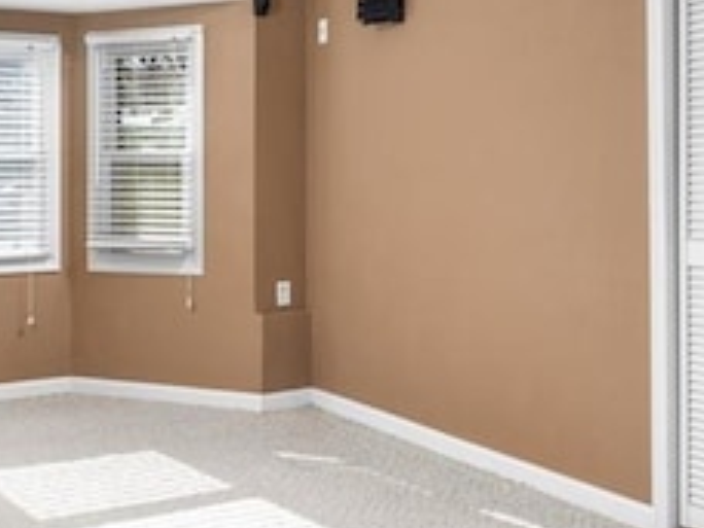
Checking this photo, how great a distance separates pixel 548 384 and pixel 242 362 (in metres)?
1.97

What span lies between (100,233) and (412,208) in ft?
6.41

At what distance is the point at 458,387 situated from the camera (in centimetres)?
505

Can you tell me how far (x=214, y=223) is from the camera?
19.9ft

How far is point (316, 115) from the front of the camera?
6.00m

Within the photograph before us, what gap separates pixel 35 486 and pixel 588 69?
2701mm

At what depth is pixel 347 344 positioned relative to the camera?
5.85 meters

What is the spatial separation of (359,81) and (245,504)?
2288 millimetres

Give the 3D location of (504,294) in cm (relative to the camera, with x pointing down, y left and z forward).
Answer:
(12, -63, 476)

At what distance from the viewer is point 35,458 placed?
4960mm

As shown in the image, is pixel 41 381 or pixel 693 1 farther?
pixel 41 381

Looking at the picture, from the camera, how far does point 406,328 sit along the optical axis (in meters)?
5.41

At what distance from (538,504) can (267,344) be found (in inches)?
77.9

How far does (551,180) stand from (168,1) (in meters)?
2.50

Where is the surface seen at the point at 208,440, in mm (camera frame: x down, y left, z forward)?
(818, 677, 5343)

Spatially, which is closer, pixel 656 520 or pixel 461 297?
pixel 656 520

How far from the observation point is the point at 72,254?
636 centimetres

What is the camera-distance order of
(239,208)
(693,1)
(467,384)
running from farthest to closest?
(239,208) → (467,384) → (693,1)

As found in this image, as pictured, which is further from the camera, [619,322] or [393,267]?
[393,267]

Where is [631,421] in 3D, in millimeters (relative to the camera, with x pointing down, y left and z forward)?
(556, -993, 4148)

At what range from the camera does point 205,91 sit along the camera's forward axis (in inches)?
238

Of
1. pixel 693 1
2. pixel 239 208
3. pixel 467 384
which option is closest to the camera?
pixel 693 1

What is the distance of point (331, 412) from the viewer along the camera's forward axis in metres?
5.94
